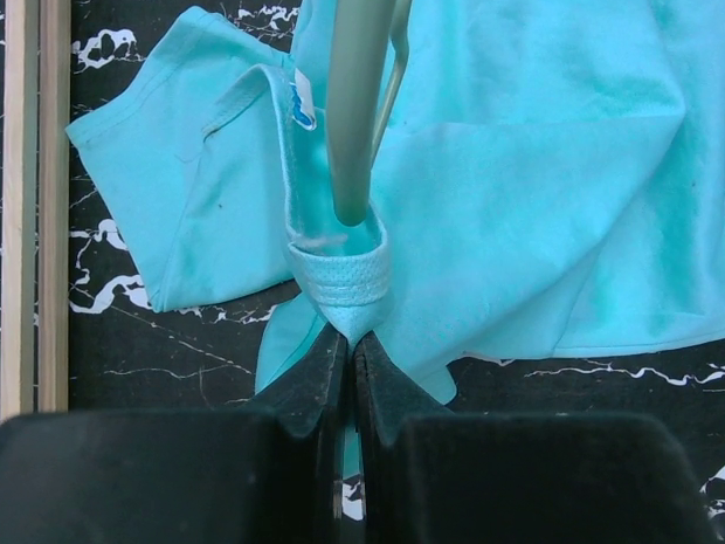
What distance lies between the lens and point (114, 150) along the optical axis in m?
0.304

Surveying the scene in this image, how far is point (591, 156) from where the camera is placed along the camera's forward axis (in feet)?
0.697

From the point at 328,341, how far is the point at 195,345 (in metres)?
0.206

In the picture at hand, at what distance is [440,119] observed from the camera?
0.264m

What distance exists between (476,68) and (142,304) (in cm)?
25.6

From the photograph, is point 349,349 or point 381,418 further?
point 349,349

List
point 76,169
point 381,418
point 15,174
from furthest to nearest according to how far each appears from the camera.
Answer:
point 76,169 → point 15,174 → point 381,418

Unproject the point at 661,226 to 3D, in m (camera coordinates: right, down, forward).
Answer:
(0.167, -0.025, 0.256)

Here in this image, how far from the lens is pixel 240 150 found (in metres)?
0.265

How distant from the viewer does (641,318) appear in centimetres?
26.0

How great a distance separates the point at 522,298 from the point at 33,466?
194mm

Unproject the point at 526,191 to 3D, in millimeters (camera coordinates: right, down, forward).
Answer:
(74, -36, 207)

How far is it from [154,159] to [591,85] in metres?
0.261

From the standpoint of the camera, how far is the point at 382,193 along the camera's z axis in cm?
20.0

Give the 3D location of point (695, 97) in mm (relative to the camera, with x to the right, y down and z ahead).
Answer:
(175, -92, 242)

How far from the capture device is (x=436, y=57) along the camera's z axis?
269 millimetres

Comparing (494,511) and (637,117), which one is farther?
(637,117)

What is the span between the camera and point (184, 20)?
263 mm

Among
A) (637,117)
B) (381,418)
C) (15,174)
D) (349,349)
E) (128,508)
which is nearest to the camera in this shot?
(128,508)

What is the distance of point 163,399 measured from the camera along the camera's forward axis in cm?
30.4

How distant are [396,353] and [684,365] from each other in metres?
0.196

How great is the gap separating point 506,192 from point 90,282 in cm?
27.6
